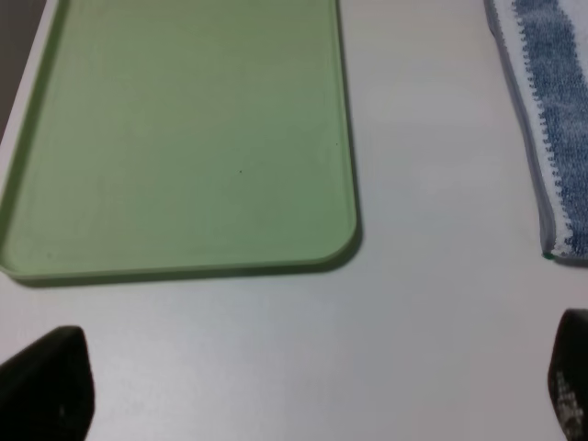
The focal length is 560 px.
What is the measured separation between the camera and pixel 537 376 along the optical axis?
1.123ft

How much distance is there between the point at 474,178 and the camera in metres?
0.423

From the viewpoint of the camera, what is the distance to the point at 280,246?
39.6cm

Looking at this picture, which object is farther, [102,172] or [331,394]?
[102,172]

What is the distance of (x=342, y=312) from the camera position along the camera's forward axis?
369 mm

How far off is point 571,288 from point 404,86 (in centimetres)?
21.1

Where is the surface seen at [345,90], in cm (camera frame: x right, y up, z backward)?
(4.5, 11.0, -48.0)

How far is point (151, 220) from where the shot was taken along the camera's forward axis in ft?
1.359

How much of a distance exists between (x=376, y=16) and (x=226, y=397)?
0.373 metres

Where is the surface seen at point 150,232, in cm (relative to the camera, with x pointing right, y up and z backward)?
(-10.4, -1.0, -40.8)

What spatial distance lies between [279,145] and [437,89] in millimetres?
145

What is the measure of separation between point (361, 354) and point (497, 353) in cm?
8.4

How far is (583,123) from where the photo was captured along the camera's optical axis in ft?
1.381

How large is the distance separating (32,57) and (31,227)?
0.612ft

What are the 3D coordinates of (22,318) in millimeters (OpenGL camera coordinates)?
(-182, -67, -380)

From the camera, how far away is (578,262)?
1.249 feet

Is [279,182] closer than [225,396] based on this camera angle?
No

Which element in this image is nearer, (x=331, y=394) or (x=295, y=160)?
(x=331, y=394)

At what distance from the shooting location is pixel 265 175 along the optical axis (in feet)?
1.413

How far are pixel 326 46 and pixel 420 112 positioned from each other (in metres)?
0.112

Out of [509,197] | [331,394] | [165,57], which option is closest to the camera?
[331,394]

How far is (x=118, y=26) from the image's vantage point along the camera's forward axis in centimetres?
53.5

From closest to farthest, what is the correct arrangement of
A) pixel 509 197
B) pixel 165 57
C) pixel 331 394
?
1. pixel 331 394
2. pixel 509 197
3. pixel 165 57
